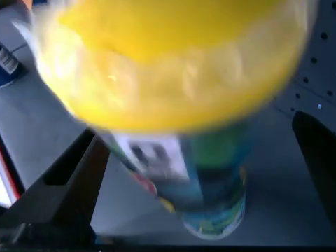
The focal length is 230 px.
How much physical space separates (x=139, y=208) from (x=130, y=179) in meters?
0.036

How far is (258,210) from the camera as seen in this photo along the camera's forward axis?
0.707 feet

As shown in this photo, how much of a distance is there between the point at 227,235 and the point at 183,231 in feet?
0.132

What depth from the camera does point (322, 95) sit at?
0.730ft

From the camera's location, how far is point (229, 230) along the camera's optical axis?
199 mm

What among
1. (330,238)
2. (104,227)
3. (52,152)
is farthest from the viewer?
(52,152)

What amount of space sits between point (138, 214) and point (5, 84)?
31.7cm

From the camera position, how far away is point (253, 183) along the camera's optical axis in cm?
23.1

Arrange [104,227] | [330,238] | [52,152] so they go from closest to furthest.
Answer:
[330,238]
[104,227]
[52,152]

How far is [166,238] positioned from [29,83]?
34.4cm

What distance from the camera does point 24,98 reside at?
384 millimetres

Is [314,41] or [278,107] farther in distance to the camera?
[278,107]

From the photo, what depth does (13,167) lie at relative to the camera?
30.3 centimetres

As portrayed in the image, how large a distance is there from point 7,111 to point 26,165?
0.118 m

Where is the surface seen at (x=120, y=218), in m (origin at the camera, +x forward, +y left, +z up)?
(0.240, 0.048, -0.095)

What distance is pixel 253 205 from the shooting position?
8.62 inches

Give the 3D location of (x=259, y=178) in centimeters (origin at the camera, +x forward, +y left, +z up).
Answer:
(23.2, -9.4, -5.4)

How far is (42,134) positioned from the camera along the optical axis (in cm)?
33.2

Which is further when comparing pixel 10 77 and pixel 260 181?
pixel 10 77

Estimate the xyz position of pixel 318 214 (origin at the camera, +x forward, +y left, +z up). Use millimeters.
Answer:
(203, -140, -82)

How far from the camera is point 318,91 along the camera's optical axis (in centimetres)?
22.3

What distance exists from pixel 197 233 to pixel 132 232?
0.068 m
